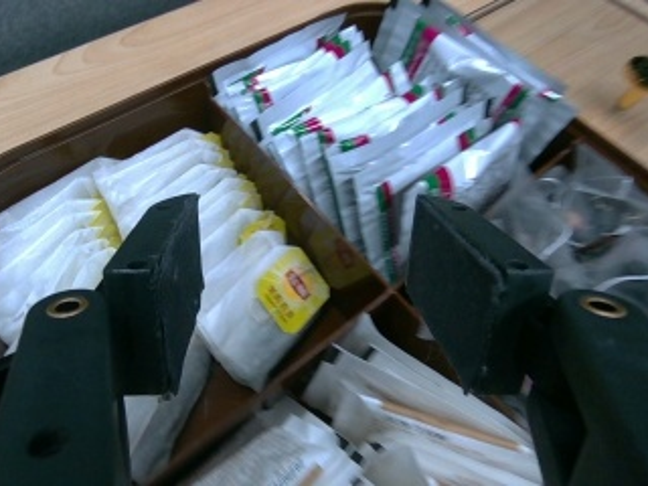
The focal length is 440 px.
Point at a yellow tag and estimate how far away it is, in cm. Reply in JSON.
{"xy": [292, 288], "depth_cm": 18.9}
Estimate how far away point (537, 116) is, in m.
0.192
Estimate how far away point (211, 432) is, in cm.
13.6
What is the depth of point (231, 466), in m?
0.143
